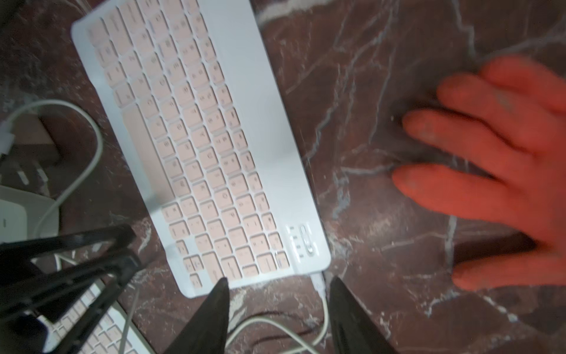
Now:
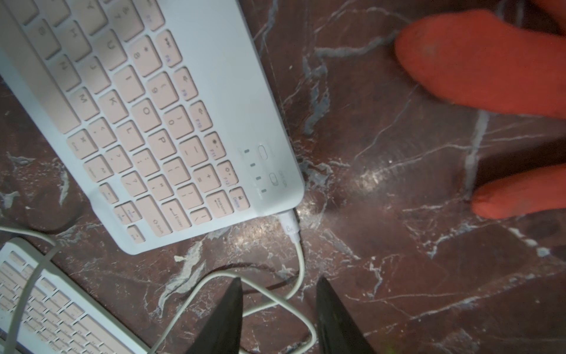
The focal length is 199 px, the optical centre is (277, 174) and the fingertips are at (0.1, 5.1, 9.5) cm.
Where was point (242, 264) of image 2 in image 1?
[277, 312]
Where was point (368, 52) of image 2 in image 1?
[375, 172]
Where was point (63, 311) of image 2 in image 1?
[113, 345]
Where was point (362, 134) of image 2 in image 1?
[371, 222]
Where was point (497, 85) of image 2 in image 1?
[456, 204]
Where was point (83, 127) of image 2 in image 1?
[176, 201]
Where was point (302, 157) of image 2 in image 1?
[329, 233]
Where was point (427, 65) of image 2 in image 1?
[411, 190]
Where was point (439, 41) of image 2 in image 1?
[417, 180]
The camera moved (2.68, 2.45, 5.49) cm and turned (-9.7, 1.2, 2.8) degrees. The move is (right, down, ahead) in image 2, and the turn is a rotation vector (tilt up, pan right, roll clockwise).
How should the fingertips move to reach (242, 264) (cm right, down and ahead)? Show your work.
Same point in image 1: (277, 312)
Lens distortion: small
Without the rotation = (277, 312) rotated by (9.7, -1.2, -2.8) degrees = (278, 267)
Parallax in x = 278 − 242 = 36 px
Pixels from centre = 278 − 277 = 1 px
Depth = (focal length × move right − pixels from centre × move ahead) ÷ parallax = (199 × 2.68 − 1 × 5.49) ÷ 36 = (533.32 − 5.49) ÷ 36 = 527.83 ÷ 36 = 14.7 cm
Right of the camera ≈ -2.6 cm
Down from the camera ≈ 6.2 cm
From the fingertips = (right, down, depth) − fingertips = (-2.6, 6.2, 14.7) − (0.1, 5.1, 9.5) = (-2.7, 1.1, 5.2) cm
Between the fingers? no
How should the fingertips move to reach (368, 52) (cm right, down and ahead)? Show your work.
Same point in image 1: (375, 172)
Lens distortion: small
Without the rotation = (375, 172) rotated by (9.7, -1.2, -2.8) degrees = (371, 133)
Parallax in y = 133 − 52 = 81 px
Pixels from centre = 133 − 174 = -41 px
Depth = (focal length × move down − pixels from centre × move ahead) ÷ parallax = (199 × 2.45 − (-41) × 5.49) ÷ 81 = (487.55 − (-225.09)) ÷ 81 = 712.64 ÷ 81 = 8.8 cm
Right of the camera ≈ 4.0 cm
Down from the camera ≈ -5.0 cm
From the fingertips = (right, down, depth) − fingertips = (4.0, -5.0, 8.8) − (0.1, 5.1, 9.5) = (3.9, -10.1, -0.7) cm
Between the fingers? no
